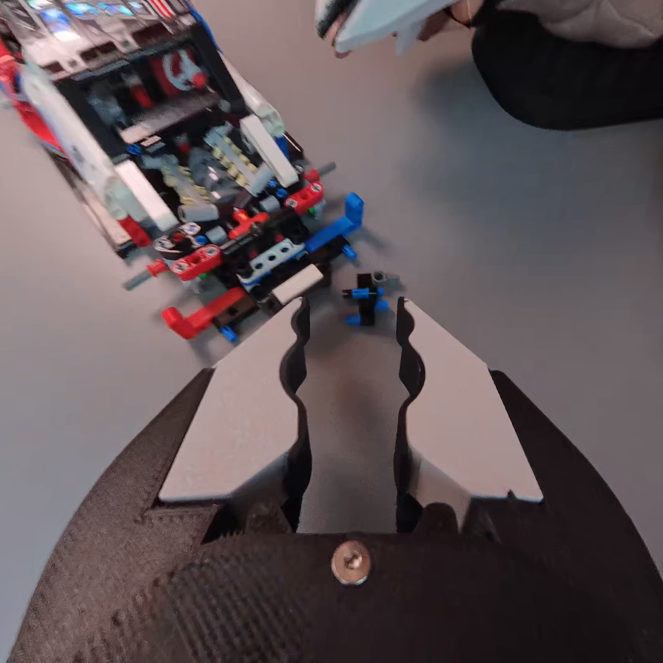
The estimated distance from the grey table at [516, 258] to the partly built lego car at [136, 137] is 0.211 m.
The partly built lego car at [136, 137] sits 0.162 m from the camera.
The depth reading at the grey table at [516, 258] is 0.198 m.
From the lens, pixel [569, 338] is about 0.180 m away.
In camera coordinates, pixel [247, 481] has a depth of 0.066 m.
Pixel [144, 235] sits 0.195 m from the camera.
